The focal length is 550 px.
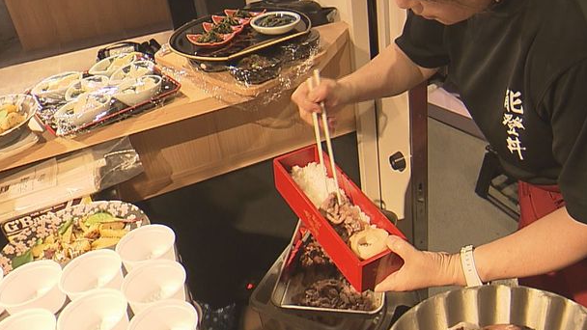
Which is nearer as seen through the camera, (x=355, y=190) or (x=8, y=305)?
(x=8, y=305)

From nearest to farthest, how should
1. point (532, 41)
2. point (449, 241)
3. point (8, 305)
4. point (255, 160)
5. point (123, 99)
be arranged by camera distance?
point (532, 41)
point (8, 305)
point (123, 99)
point (255, 160)
point (449, 241)

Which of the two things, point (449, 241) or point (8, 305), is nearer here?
point (8, 305)

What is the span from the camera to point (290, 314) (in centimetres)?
161

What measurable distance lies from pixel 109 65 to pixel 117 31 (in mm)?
3963

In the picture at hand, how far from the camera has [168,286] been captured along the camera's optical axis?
1.11 meters

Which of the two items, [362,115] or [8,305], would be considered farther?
[362,115]

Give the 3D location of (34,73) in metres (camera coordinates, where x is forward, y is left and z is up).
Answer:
(4.98, 2.12, 0.79)

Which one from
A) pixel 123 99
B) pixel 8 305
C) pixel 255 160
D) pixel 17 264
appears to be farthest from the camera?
pixel 255 160

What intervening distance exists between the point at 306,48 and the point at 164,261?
1078mm

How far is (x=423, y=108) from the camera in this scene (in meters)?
1.94

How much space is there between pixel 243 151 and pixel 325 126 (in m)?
0.69

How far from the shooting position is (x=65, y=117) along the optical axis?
1.77 meters

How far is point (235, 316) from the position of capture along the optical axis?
2.32 meters

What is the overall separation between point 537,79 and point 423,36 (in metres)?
0.54

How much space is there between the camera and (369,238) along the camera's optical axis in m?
1.26

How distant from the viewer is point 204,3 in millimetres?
3211

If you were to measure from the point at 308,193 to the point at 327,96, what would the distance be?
11.1 inches

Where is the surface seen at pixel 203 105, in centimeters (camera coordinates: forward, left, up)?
(188, 29, 20)

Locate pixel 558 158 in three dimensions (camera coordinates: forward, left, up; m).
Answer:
(0.98, -0.50, 0.01)

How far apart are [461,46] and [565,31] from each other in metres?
0.38

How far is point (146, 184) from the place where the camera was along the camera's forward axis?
203 centimetres

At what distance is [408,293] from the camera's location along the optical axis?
1.92m
